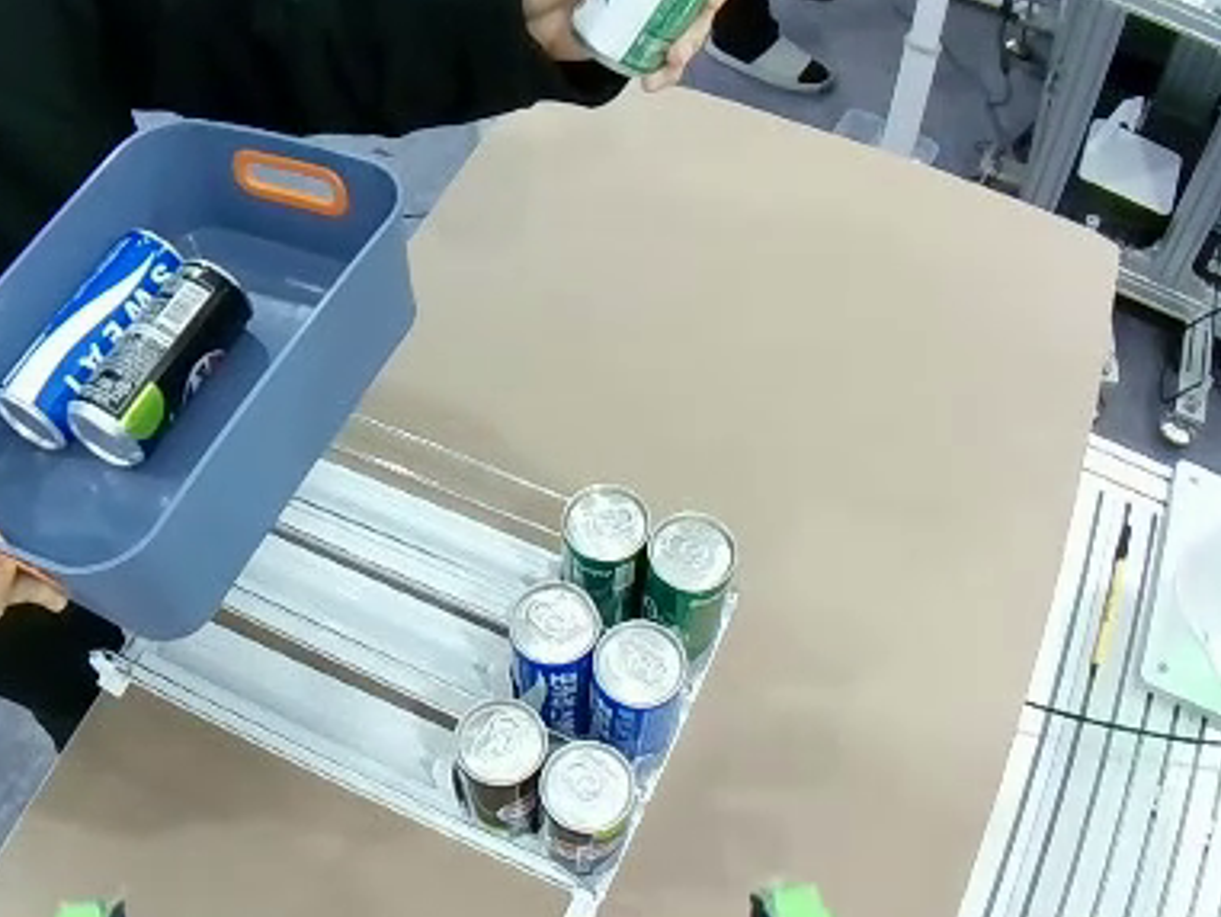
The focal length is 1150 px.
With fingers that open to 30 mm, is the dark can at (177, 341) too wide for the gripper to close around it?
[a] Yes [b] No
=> a
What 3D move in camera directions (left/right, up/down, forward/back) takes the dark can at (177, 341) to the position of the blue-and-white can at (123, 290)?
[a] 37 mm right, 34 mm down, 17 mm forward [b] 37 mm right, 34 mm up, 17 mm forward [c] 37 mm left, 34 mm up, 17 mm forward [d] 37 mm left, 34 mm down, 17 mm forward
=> c
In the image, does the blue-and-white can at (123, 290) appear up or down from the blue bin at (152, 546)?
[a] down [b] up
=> b
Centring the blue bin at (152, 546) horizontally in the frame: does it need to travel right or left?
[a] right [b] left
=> a
